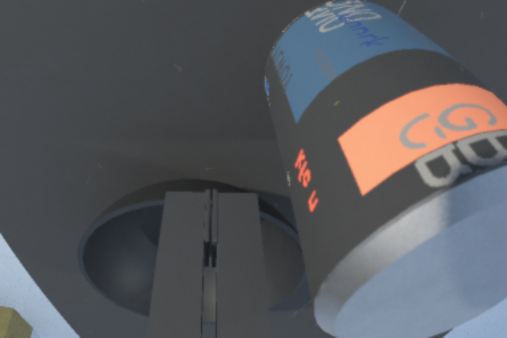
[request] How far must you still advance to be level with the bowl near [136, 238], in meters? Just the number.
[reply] 0.048
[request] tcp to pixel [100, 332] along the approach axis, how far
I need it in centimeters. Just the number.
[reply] 5.2
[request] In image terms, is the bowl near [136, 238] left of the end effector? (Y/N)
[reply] Y
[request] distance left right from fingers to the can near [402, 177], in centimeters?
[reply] 3.5 to the right
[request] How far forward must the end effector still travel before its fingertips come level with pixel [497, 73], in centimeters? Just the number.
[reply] 6.0
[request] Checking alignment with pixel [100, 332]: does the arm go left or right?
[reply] left
